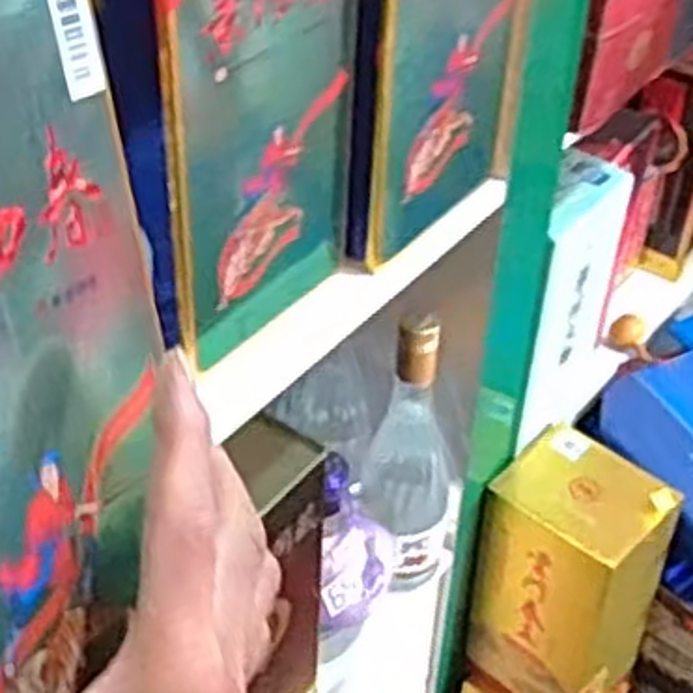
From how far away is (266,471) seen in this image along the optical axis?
2.591ft

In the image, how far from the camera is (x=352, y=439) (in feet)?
3.338

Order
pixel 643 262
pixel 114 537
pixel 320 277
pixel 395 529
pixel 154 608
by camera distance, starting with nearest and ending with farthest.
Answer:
pixel 154 608
pixel 114 537
pixel 320 277
pixel 395 529
pixel 643 262

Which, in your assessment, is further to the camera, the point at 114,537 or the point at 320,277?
the point at 320,277

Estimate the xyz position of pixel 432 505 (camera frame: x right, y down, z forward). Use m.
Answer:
(0.071, 0.132, 0.999)

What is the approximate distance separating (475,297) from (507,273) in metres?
0.060

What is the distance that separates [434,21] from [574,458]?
0.527m

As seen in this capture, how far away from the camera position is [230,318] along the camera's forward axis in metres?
0.663

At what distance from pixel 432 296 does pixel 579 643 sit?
1.382 ft

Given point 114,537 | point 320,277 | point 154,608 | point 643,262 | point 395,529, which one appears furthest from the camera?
point 643,262

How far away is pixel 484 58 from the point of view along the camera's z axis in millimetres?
725

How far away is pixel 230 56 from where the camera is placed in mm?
562

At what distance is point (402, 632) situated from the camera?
121.7 cm

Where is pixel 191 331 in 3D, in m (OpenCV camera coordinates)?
(-0.083, -0.008, 0.627)

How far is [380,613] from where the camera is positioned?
119.2 cm

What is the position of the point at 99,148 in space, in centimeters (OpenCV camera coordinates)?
(-7.6, -6.1, 36.3)

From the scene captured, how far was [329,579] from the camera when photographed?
0.927m

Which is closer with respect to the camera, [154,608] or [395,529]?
[154,608]

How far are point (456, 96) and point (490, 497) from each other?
18.11 inches

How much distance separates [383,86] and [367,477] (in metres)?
0.425

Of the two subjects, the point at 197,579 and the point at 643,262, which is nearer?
the point at 197,579

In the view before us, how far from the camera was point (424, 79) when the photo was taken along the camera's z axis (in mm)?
681

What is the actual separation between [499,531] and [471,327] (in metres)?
0.265
